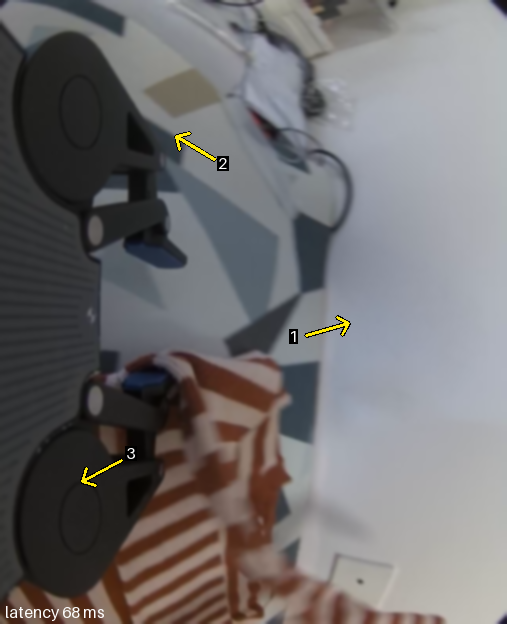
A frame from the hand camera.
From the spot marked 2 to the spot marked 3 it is 25.0cm.
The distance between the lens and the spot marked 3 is 4.9cm.
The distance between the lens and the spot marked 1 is 36.6cm.
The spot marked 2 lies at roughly 20.9cm from the camera.
